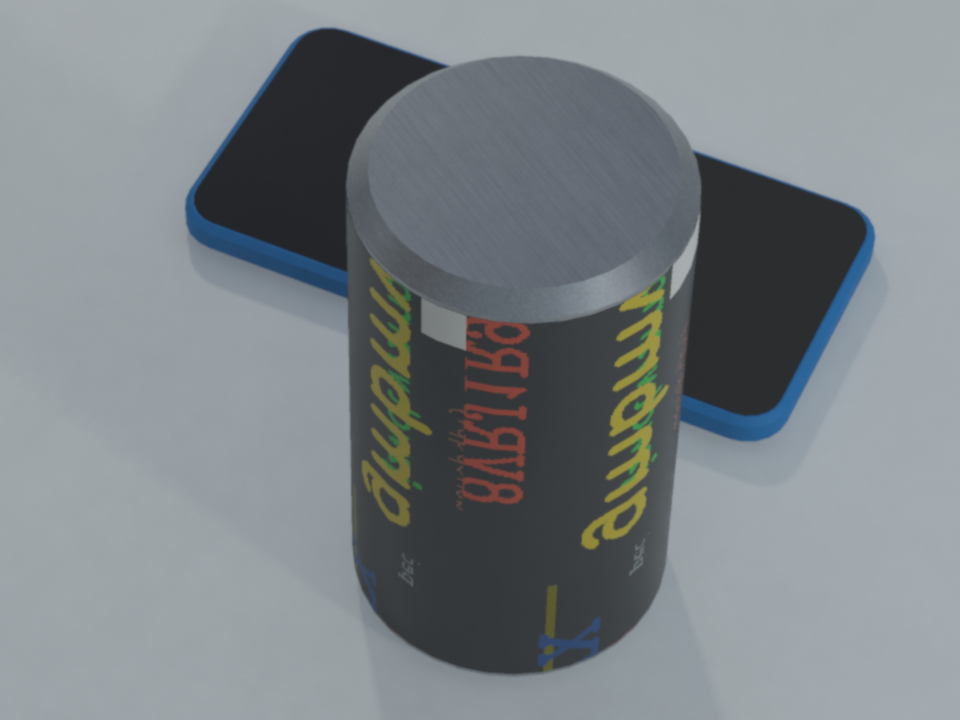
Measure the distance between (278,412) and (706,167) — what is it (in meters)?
0.116

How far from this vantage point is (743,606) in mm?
751

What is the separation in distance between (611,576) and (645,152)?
9.7 cm

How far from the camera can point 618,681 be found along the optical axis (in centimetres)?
73.8

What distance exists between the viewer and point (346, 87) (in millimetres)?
832

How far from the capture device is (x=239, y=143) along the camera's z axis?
32.28 inches

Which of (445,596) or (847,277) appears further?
(847,277)

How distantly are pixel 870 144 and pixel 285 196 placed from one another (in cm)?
13.8

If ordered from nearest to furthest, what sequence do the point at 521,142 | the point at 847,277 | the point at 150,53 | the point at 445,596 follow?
the point at 521,142, the point at 445,596, the point at 847,277, the point at 150,53

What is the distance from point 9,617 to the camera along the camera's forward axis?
74.6 cm

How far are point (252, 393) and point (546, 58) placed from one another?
0.449ft

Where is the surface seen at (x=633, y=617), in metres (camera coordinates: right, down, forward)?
(0.032, 0.053, 0.738)

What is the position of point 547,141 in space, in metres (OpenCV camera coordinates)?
(0.013, -0.041, 0.667)

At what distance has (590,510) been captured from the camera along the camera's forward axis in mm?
695

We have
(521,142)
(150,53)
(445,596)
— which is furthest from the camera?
(150,53)

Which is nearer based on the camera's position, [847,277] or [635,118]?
[635,118]

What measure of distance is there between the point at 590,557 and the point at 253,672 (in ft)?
0.259

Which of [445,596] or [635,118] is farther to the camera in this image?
[445,596]

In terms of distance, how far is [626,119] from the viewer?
26.43 inches

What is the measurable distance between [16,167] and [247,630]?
5.57 inches

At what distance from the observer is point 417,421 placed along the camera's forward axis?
0.678 metres

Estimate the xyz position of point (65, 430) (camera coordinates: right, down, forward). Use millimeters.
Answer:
(-90, 15, 777)

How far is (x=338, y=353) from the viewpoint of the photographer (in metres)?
0.792
